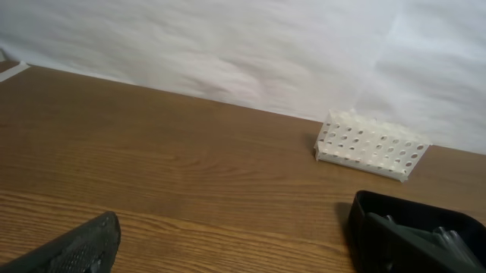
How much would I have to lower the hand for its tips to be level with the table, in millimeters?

approx. 174 millimeters

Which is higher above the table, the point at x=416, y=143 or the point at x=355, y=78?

the point at x=355, y=78

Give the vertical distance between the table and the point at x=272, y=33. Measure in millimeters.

approx. 187 millimeters

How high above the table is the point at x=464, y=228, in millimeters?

approx. 26 millimeters

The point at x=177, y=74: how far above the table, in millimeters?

approx. 48 millimeters

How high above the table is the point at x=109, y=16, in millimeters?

approx. 151 millimeters

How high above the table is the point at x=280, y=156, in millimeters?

approx. 0 millimeters

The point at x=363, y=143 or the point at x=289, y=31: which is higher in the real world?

the point at x=289, y=31

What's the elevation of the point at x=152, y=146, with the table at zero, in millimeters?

approx. 0 millimeters

